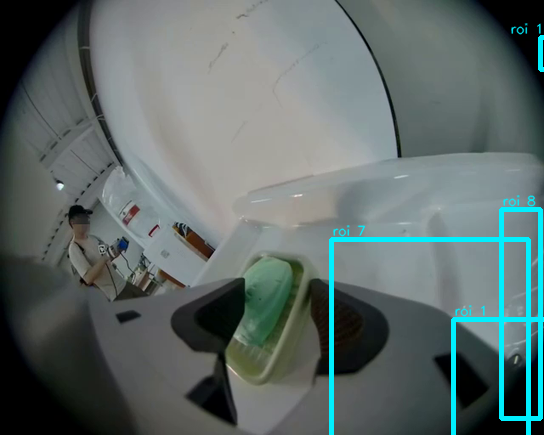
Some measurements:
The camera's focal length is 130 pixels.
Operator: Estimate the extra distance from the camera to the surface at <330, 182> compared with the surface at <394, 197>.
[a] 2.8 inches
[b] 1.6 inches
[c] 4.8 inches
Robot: [b]
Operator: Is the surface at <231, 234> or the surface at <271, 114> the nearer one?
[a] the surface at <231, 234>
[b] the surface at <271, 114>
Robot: [b]
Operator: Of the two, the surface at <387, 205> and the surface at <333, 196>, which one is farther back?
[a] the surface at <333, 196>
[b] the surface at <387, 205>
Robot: [a]
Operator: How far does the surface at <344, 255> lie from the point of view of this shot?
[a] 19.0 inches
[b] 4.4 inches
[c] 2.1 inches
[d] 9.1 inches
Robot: [b]
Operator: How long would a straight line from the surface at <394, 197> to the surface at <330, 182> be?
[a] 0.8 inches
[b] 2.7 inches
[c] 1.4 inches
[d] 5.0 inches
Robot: [b]
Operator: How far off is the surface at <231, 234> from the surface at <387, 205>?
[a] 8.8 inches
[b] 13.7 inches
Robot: [a]
